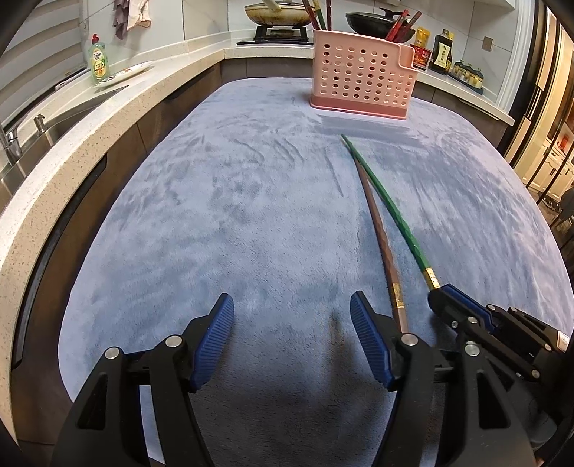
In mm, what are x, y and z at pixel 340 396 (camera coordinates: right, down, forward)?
(32, 101, 112)

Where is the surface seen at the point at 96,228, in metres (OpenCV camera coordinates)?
(-0.268, -0.007, 0.238)

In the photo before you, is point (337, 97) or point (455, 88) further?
point (455, 88)

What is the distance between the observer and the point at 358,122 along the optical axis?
32.1 centimetres

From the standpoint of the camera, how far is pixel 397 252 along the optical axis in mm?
175

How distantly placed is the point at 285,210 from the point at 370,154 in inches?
5.77

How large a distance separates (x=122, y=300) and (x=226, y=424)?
0.122 metres

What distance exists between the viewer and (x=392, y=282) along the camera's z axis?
156 millimetres

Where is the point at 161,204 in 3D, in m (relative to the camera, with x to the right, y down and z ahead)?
(-0.127, -0.029, 0.205)

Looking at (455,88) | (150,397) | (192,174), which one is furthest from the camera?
(455,88)

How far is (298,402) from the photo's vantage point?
0.362ft

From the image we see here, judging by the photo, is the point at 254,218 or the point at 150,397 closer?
the point at 150,397

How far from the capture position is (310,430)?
0.322 feet

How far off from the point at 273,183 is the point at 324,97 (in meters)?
0.229

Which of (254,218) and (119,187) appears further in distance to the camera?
(119,187)

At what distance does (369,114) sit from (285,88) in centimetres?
19.3

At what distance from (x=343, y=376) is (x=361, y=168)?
0.688ft

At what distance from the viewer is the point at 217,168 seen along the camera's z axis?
24.0 cm

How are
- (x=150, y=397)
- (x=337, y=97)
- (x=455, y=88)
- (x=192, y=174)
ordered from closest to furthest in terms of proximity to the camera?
(x=150, y=397) → (x=192, y=174) → (x=337, y=97) → (x=455, y=88)

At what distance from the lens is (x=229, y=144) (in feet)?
0.885

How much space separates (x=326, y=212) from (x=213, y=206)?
104 millimetres

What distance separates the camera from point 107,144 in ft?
0.731

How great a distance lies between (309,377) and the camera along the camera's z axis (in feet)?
0.395
